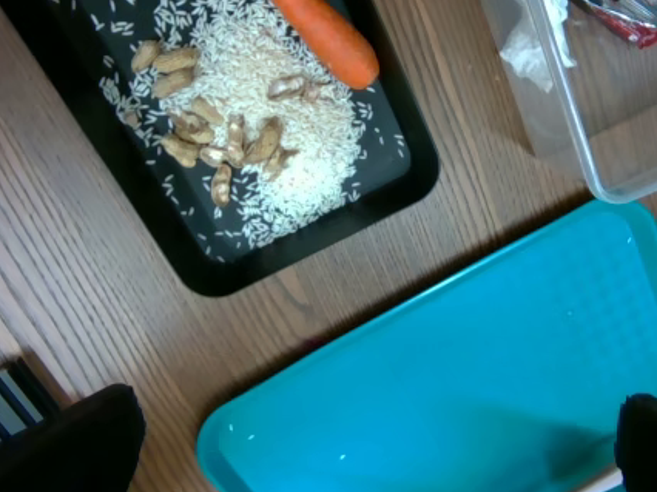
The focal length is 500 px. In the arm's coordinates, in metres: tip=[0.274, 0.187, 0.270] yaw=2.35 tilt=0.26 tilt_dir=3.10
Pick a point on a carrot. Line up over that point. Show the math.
Carrot: at (336, 42)
Spot straight below the gripper: (306, 179)
Gap right in the picture ~ 0.020 m
Gap up in the picture ~ 0.089 m
Picture right, in the arm's axes = (cos(yaw), sin(yaw)) = (cos(2.35), sin(2.35)) = (-0.703, 0.711)
Picture up, in the arm's axes = (-sin(yaw), cos(yaw)) = (-0.711, -0.703)
Move = gap right * picture right + gap up * picture up = 0.020 * (-0.703, 0.711) + 0.089 * (-0.711, -0.703) = (-0.077, -0.048) m
Goal = tip + move = (0.274, 0.187) + (-0.077, -0.048) = (0.197, 0.139) m
Length of the move = sqrt((-0.077)**2 + (-0.048)**2) = 0.091 m
Already lined up (within 0.02 m)? 0.091 >= 0.02, so no
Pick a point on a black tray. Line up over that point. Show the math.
Black tray: at (219, 266)
Spot straight below the gripper: (306, 179)
Gap right in the picture ~ -0.063 m
Gap up in the picture ~ -0.063 m
Picture right, in the arm's axes = (cos(yaw), sin(yaw)) = (cos(2.35), sin(2.35)) = (-0.703, 0.711)
Picture up, in the arm's axes = (-sin(yaw), cos(yaw)) = (-0.711, -0.703)
Move = gap right * picture right + gap up * picture up = -0.063 * (-0.703, 0.711) + (-0.063) * (-0.711, -0.703) = (0.089, -0.001) m
Goal = tip + move = (0.274, 0.187) + (0.089, -0.001) = (0.363, 0.186) m
Length of the move = sqrt(0.089**2 + (-0.001)**2) = 0.089 m
Already lined up (within 0.02 m)? 0.089 >= 0.02, so no
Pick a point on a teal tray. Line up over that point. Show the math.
Teal tray: at (446, 412)
Spot straight below the gripper: (306, 179)
Gap right in the picture ~ 0.114 m
Gap up in the picture ~ -0.206 m
Picture right, in the arm's axes = (cos(yaw), sin(yaw)) = (cos(2.35), sin(2.35)) = (-0.703, 0.711)
Picture up, in the arm's axes = (-sin(yaw), cos(yaw)) = (-0.711, -0.703)
Move = gap right * picture right + gap up * picture up = 0.114 * (-0.703, 0.711) + (-0.206) * (-0.711, -0.703) = (0.066, 0.226) m
Goal = tip + move = (0.274, 0.187) + (0.066, 0.226) = (0.340, 0.413) m
Length of the move = sqrt(0.066**2 + 0.226**2) = 0.235 m
Already lined up (within 0.02 m)? 0.235 >= 0.02, so no
